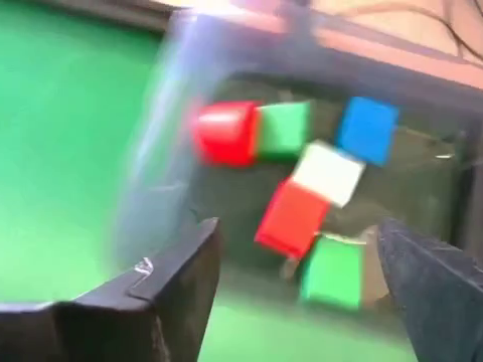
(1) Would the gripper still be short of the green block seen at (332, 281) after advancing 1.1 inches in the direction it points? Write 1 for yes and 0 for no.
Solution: 1
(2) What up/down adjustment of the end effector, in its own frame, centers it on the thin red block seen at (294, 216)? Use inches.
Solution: Down: 1.3 inches.
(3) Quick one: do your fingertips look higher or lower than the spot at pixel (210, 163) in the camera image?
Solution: Lower.
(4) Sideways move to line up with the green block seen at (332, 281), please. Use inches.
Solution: Right: 0.9 inches.
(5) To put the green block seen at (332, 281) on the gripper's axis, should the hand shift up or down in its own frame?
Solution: Down.
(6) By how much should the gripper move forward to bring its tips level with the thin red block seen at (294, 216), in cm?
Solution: 7.9 centimetres.
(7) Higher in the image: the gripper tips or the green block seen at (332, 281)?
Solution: The gripper tips.
